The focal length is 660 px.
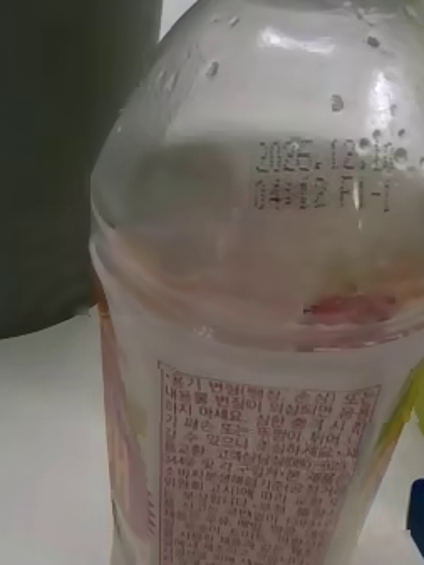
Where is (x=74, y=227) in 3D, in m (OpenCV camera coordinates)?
(-0.058, -0.023, 0.277)

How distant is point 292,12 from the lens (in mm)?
86

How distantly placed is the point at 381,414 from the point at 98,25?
0.175 meters

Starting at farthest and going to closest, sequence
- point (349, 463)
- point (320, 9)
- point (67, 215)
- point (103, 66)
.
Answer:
1. point (67, 215)
2. point (103, 66)
3. point (349, 463)
4. point (320, 9)

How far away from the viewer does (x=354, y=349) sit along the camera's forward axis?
9.6 cm

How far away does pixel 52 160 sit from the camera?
24.7 centimetres

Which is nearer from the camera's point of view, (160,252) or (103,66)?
(160,252)

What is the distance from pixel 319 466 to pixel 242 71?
0.217ft

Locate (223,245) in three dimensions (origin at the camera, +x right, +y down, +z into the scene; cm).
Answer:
(0.1, -0.5, 9.0)

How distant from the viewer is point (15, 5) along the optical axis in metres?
0.201

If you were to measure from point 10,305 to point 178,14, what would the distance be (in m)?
0.442

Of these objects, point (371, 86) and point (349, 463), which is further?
point (349, 463)

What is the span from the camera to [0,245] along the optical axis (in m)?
0.256

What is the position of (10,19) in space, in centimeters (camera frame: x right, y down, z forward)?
(-6.2, -8.1, 20.2)

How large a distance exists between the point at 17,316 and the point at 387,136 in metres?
0.227

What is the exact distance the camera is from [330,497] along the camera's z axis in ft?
0.393

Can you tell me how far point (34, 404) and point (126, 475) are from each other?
0.449 ft

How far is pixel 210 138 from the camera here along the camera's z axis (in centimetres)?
8.8

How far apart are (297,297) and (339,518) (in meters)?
0.057

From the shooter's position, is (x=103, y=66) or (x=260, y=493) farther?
(x=103, y=66)

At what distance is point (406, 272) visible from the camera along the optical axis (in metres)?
0.093

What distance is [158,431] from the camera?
0.115 meters

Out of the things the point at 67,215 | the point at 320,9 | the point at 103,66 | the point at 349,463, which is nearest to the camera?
the point at 320,9
